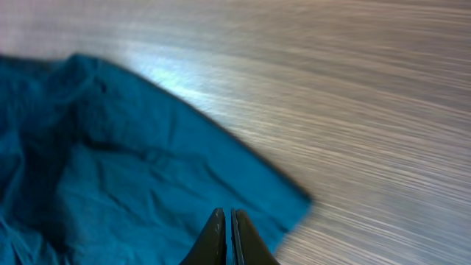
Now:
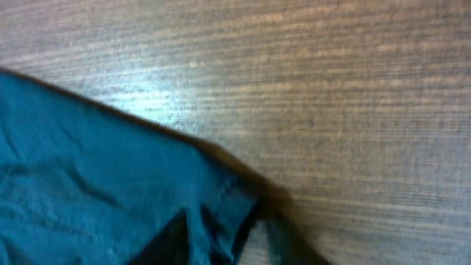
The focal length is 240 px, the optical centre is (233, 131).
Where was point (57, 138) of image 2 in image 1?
[200, 143]
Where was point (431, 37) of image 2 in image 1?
[406, 153]
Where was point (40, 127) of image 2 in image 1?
[190, 134]
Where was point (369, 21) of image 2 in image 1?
[382, 138]
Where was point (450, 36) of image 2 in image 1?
[413, 156]
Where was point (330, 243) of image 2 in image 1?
[339, 231]
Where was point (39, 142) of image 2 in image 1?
[187, 141]
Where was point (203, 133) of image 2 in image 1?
[289, 164]
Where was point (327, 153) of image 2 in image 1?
[349, 190]
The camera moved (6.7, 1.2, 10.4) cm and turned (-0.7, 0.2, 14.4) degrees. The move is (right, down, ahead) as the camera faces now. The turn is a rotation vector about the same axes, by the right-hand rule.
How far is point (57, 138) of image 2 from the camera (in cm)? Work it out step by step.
Match in image 1: (200, 143)
Lens distortion: small
Without the rotation = (200, 143) rotated by (0.7, -0.2, -14.4) degrees = (203, 148)
Parallax in x = 203 - 57 = 146 px
Pixels from centre = 203 - 233 = -30 px
Depth = (focal length × move right - pixels from centre × move ahead) / parallax = (240 × 6.7 - (-30) × 10.4) / 146 = (1608 - (-312)) / 146 = 1920 / 146 = 13.2 cm
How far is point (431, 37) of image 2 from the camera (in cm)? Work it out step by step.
Match in image 1: (406, 153)
Lens distortion: small
Without the rotation = (406, 153) rotated by (0.7, -0.2, -14.4) degrees = (404, 107)
Parallax in y = 107 - 37 = 70 px
Pixels from centre = 107 - 131 = -24 px
Depth = (focal length × move down - pixels from centre × move ahead) / parallax = (240 × 1.2 - (-24) × 10.4) / 70 = (288 - (-249.6)) / 70 = 537.6 / 70 = 7.7 cm
